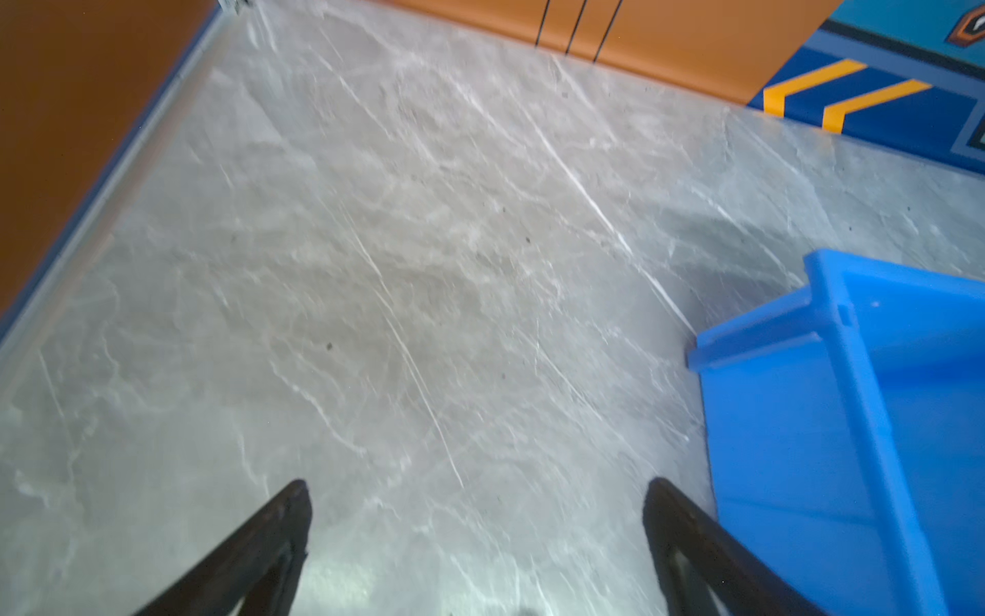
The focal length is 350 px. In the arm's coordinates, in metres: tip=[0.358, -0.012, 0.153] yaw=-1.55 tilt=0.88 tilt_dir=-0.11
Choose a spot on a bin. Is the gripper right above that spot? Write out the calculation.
Bin: at (843, 377)
Going straight down, the gripper lands at: (445, 479)
Error right in the picture ≈ 0.184 m
Error up in the picture ≈ 0.043 m
Picture right, in the arm's axes = (cos(yaw), sin(yaw)) = (cos(-1.55), sin(-1.55)) = (0.021, -1.000)
Picture up, in the arm's axes = (-sin(yaw), cos(yaw)) = (1.000, 0.021)
Move = error right × picture right + error up × picture up = 0.184 × (0.021, -1.000) + 0.043 × (1.000, 0.021) = (0.047, -0.183) m
Target = tip + move = (0.358, -0.012) + (0.047, -0.183) = (0.405, -0.195) m
Distance to move = √(0.047² + (-0.183)²) = 0.189 m
Lined up (within 0.02 m)? 0.189 ≥ 0.02, so no
